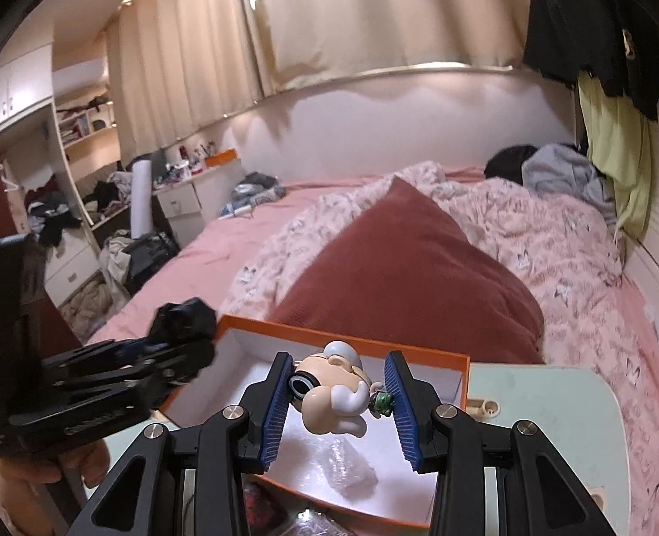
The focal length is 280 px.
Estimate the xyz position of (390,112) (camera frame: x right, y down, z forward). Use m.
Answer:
(0.277, -0.732, 1.117)

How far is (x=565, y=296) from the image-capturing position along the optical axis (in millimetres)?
425

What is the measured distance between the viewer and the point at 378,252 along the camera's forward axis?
327 millimetres

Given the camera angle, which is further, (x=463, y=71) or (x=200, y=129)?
(x=200, y=129)

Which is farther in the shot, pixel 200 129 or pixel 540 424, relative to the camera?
pixel 200 129

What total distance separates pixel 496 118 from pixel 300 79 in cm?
96.0

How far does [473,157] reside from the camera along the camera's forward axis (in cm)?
107.4

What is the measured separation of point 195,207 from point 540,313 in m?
1.545

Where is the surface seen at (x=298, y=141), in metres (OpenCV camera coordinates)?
(-0.169, -0.691, 1.385)

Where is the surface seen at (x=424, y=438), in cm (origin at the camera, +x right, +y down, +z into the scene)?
(2.7, 4.8, 6.5)

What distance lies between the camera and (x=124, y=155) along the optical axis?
65.34 inches

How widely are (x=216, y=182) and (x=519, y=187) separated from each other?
1.488 m

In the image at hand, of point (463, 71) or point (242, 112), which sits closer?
point (463, 71)

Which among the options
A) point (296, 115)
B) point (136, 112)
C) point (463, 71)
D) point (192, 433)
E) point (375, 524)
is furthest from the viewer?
point (136, 112)

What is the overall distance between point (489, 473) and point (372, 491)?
0.097 m

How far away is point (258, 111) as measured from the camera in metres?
1.350

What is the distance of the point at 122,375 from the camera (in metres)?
0.105

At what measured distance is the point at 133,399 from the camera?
0.090 meters

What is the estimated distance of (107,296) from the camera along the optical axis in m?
1.523

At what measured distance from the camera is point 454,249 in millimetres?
322

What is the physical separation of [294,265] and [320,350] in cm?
48.7

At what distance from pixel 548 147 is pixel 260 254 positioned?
1.138 metres

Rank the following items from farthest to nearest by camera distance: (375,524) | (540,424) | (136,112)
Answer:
1. (136,112)
2. (540,424)
3. (375,524)
